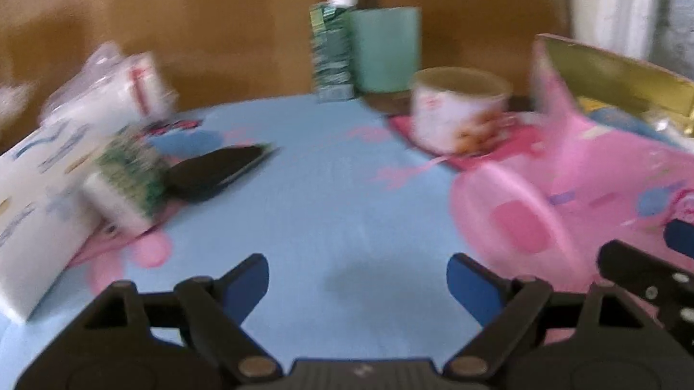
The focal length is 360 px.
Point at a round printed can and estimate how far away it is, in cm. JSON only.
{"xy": [455, 115], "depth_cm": 27.8}
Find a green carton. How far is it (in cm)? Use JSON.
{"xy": [330, 48], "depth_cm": 40.2}
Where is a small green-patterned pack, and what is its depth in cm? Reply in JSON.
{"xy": [124, 183], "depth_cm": 19.8}
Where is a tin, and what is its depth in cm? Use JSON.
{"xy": [618, 173], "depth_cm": 19.3}
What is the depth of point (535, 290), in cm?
9.0
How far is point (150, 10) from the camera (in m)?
0.382
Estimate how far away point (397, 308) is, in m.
0.169
